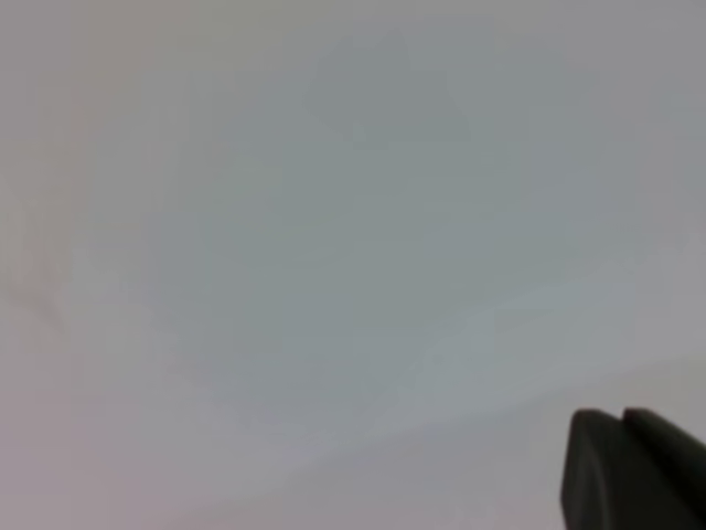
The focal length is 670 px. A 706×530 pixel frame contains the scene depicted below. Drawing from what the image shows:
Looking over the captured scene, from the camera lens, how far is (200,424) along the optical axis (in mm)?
362

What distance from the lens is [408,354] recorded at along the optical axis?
35.0 centimetres

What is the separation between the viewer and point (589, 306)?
0.344m

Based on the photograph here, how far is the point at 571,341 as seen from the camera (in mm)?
348

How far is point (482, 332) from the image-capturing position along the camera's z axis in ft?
1.141
